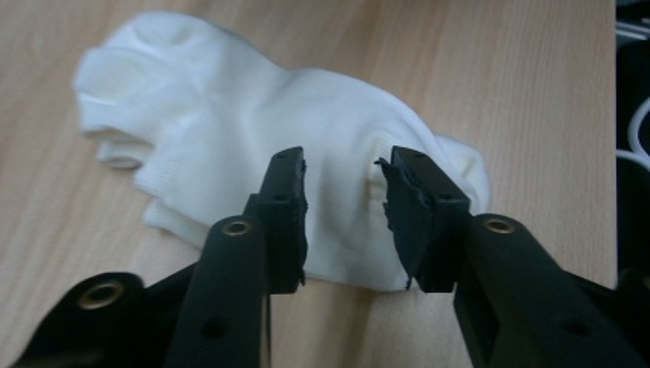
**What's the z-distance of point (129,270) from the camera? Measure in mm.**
About 125 mm.

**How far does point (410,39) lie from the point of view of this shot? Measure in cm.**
16.8 cm, roughly.

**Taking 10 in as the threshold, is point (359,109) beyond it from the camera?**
no

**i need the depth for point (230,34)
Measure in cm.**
Estimated at 13.5 cm.

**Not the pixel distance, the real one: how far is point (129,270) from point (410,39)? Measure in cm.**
The distance is about 16.4 cm.

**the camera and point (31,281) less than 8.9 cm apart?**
no

